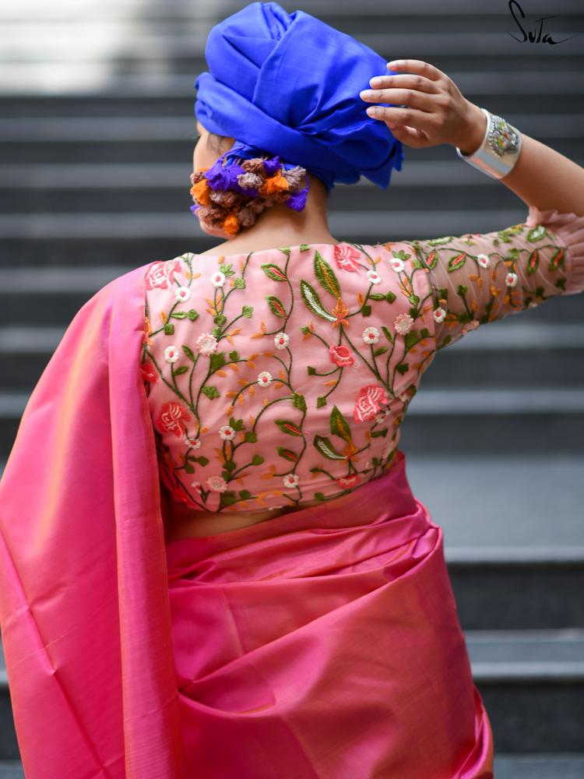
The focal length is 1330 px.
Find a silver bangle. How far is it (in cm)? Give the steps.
Position in the image: (495, 148)
Endpoints: (487, 174), (505, 121)
Size in the image = sqrt((505 - 487)**2 + (174 - 121)**2) = 56 px
Real size ~ 6.1 cm
Distance from the camera = focal length * real size / size in the image = 1330 * 6.1 / 56 = 144.9 cm
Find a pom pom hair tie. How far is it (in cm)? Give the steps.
Position in the image: (246, 188)
Endpoints: (193, 199), (307, 178)
Size in the image = sqrt((307 - 193)**2 + (199 - 178)**2) = 116 px
Real size ~ 11.7 cm
Distance from the camera = focal length * real size / size in the image = 1330 * 11.7 / 116 = 134.1 cm
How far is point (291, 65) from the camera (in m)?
1.311
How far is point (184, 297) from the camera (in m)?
1.326
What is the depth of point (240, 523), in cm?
141.7
